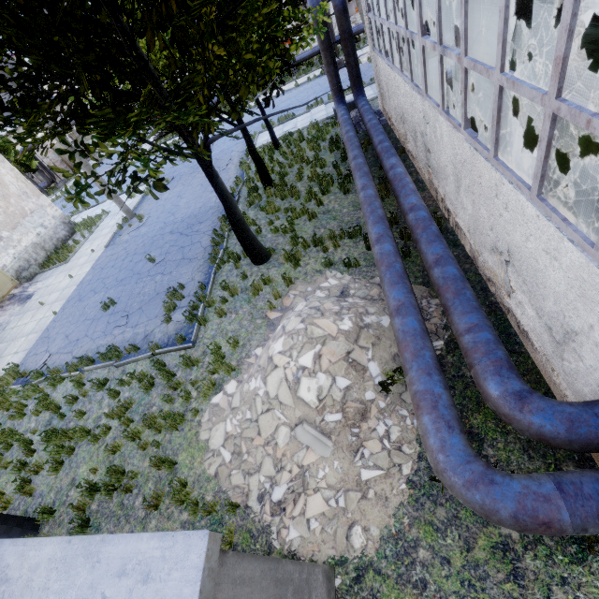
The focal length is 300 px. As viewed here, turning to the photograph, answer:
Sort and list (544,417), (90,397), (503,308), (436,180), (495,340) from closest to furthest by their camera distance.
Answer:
(544,417) < (495,340) < (503,308) < (436,180) < (90,397)

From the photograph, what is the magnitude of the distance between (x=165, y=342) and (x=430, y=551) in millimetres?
8461

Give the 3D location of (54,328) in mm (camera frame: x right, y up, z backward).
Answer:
(-10789, -1258, -13203)

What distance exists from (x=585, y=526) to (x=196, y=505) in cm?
582

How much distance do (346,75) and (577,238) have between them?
25554 mm

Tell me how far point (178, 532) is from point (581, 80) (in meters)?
8.08

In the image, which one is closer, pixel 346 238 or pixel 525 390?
pixel 525 390

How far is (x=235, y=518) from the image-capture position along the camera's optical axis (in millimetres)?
5430

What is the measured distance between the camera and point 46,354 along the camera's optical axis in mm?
11945

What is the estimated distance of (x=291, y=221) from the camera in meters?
11.2

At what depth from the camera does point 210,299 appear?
31.8 ft

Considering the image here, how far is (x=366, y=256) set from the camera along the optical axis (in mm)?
8695

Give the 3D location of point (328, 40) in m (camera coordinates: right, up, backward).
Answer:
(1.30, 11.45, -13.25)

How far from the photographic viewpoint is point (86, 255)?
711 inches

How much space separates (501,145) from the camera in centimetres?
476

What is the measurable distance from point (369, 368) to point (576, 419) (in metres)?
2.98

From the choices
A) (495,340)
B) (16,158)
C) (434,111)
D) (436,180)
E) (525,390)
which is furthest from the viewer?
(16,158)

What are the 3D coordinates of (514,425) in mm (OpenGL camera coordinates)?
(2824, -1655, -3938)

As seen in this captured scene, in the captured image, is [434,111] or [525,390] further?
[434,111]

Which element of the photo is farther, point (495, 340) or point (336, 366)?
point (336, 366)

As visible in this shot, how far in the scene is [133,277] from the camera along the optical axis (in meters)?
13.6

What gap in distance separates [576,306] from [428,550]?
3843 mm

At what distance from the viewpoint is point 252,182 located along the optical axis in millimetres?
14492
